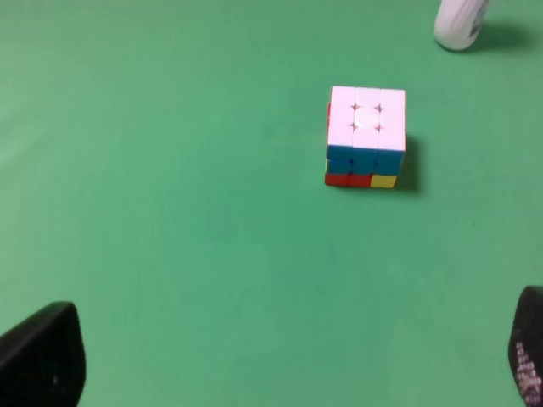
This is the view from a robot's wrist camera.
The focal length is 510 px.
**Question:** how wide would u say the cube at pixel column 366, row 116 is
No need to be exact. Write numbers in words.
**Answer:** five centimetres

